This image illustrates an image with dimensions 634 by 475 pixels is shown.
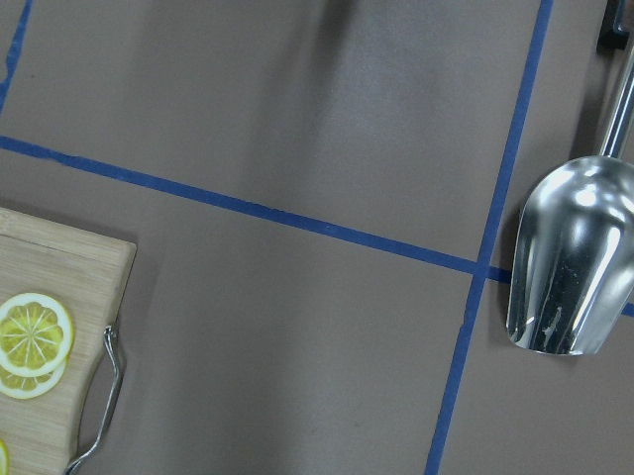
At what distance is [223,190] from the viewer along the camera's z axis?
35.8 centimetres

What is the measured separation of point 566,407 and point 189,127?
363 mm

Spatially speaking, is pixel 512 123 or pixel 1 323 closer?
pixel 1 323

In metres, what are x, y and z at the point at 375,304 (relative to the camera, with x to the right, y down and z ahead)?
(0.045, 0.053, 0.353)

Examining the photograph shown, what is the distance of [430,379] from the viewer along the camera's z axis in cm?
35.0

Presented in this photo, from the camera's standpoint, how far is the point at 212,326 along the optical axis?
351mm

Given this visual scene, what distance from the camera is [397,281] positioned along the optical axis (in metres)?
0.35

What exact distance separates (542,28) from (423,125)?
12.7 centimetres

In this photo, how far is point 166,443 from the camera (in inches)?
13.55

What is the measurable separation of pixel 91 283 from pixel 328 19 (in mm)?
274

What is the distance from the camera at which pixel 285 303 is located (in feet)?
1.16

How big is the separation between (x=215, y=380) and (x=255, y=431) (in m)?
0.05

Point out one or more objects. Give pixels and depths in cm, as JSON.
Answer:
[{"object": "metal scoop", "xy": [570, 268], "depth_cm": 33.9}]

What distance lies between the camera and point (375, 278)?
0.35 metres

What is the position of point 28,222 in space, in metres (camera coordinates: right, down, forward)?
(-0.215, -0.010, 0.338)

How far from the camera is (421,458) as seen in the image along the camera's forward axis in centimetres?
34.6
